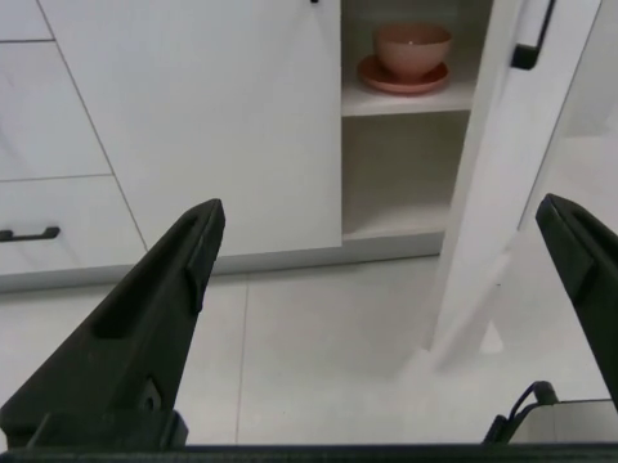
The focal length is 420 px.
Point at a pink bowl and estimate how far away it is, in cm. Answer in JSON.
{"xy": [412, 46], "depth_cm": 71.3}
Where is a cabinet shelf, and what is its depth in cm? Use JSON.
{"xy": [386, 104], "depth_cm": 72.0}
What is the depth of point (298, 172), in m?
0.752
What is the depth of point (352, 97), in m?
0.733
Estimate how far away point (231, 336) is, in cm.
83.0
